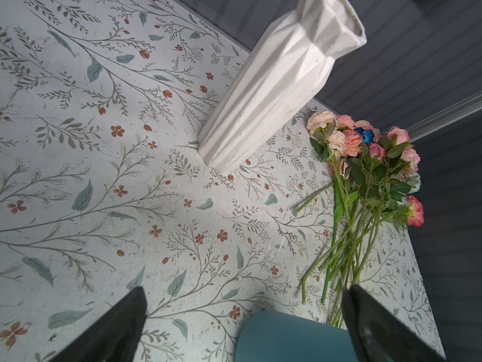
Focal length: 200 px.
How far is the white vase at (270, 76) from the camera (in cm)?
19.7
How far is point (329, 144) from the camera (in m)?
0.504
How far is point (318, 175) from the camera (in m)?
0.494
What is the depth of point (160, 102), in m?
0.323
